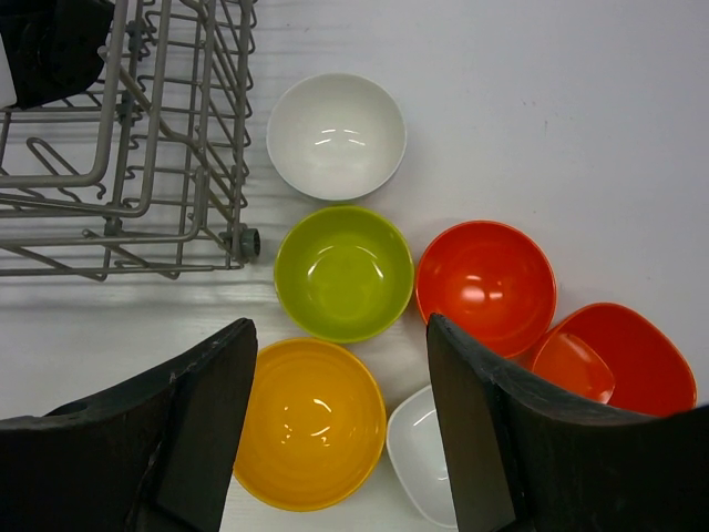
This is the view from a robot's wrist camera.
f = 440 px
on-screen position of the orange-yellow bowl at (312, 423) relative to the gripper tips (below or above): below
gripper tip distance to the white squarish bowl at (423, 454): 26.4 cm
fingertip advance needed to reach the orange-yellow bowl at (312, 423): 5.2 cm
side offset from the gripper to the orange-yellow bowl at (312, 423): 3.0 cm to the left
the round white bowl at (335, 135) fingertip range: 30.0 cm
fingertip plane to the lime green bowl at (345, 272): 17.2 cm
